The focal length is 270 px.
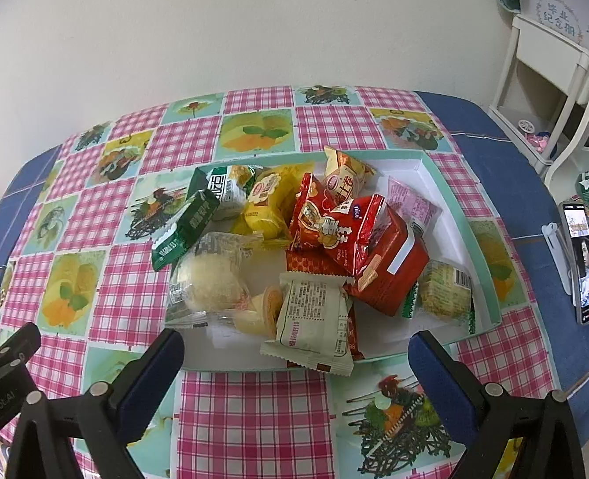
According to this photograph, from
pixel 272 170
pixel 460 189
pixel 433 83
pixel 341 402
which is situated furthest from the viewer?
pixel 433 83

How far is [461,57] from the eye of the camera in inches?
16.07

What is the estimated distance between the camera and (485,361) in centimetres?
18.8

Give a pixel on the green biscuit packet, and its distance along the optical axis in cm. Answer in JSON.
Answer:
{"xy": [185, 230], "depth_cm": 20.8}

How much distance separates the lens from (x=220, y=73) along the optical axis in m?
0.439

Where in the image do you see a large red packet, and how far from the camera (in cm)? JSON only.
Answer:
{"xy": [386, 259], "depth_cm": 19.9}

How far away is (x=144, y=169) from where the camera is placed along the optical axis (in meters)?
0.365

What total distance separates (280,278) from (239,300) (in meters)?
0.046

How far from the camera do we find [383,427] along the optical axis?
166 mm

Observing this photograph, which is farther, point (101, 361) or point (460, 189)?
point (460, 189)

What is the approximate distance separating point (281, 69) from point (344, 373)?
50.6 centimetres

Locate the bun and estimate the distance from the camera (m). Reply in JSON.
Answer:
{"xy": [210, 281], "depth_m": 0.196}

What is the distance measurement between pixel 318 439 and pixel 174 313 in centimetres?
15.0

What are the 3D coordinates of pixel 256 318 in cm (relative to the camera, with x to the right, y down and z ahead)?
(-2.8, 5.8, 19.3)

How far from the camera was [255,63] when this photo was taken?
17.04 inches

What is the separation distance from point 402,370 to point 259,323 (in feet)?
0.413

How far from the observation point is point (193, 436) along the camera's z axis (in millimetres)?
165

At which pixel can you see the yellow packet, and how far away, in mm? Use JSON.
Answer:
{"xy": [269, 201], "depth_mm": 240}

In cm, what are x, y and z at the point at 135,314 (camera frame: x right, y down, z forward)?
(-16.3, 7.5, 23.6)

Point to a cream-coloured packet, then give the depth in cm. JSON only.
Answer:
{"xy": [315, 320], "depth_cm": 19.0}

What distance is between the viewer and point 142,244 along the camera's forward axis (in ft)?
0.937

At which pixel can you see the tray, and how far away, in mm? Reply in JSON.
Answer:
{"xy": [461, 223], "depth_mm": 254}

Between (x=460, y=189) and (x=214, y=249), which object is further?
(x=460, y=189)
